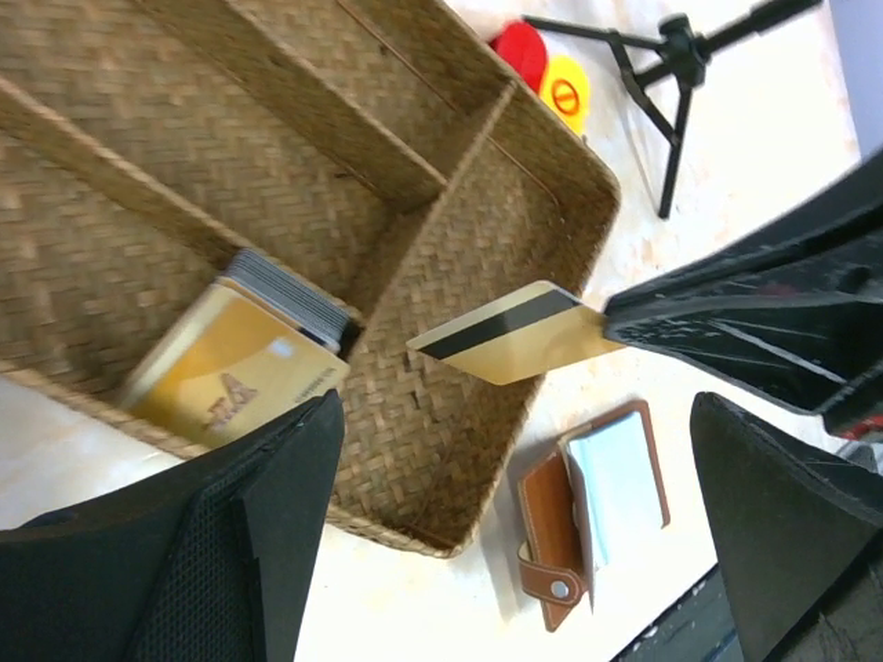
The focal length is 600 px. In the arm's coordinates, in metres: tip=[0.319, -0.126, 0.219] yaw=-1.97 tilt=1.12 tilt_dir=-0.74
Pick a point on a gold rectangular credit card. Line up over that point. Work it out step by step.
Gold rectangular credit card: at (235, 368)
Spot straight below the gripper: (294, 412)
Gap right in the picture ~ -0.042 m
Gap up in the picture ~ 0.017 m
Picture right, in the arm's axes = (cos(yaw), sin(yaw)) = (cos(-1.97), sin(-1.97)) = (-0.389, -0.921)
Picture up, in the arm's axes = (-sin(yaw), cos(yaw)) = (0.921, -0.389)
Move = gap right * picture right + gap up * picture up = -0.042 * (-0.389, -0.921) + 0.017 * (0.921, -0.389) = (0.032, 0.032) m
Goal = tip + move = (0.319, -0.126) + (0.032, 0.032) = (0.351, -0.094) m
Length of the move = sqrt(0.032**2 + 0.032**2) = 0.045 m
Lined up already (within 0.02 m)? 0.045 >= 0.02, so no
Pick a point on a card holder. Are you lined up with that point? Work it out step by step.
Card holder: at (551, 557)
Spot straight below the gripper: (294, 412)
Gap right in the picture ~ 0.148 m
Gap up in the picture ~ -0.085 m
Picture right, in the arm's axes = (cos(yaw), sin(yaw)) = (cos(-1.97), sin(-1.97)) = (-0.389, -0.921)
Picture up, in the arm's axes = (-sin(yaw), cos(yaw)) = (0.921, -0.389)
Move = gap right * picture right + gap up * picture up = 0.148 * (-0.389, -0.921) + (-0.085) * (0.921, -0.389) = (-0.136, -0.103) m
Goal = tip + move = (0.319, -0.126) + (-0.136, -0.103) = (0.183, -0.229) m
Length of the move = sqrt((-0.136)**2 + (-0.103)**2) = 0.171 m
Lined up (within 0.02 m)? 0.171 >= 0.02, so no
